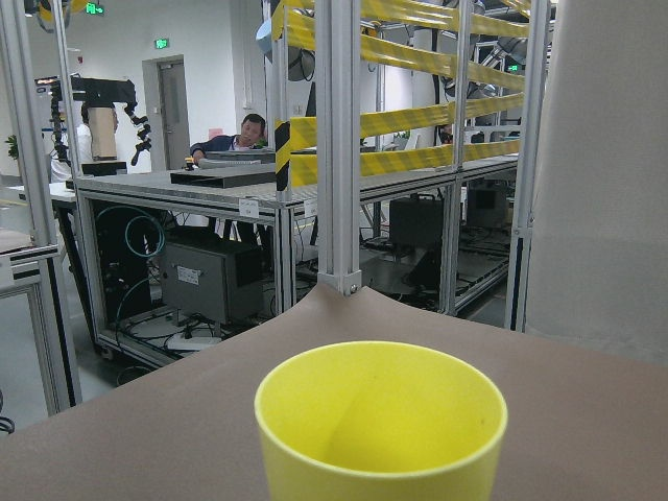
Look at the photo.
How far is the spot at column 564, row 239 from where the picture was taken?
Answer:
85.5 cm
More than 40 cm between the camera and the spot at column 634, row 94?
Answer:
yes
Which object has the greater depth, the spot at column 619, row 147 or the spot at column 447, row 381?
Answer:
the spot at column 619, row 147
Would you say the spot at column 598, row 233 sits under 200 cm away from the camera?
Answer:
yes
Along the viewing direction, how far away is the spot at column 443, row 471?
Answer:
12.7 cm
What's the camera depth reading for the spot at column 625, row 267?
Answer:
79.1 cm
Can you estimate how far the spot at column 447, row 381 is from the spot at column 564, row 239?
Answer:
77.8 cm
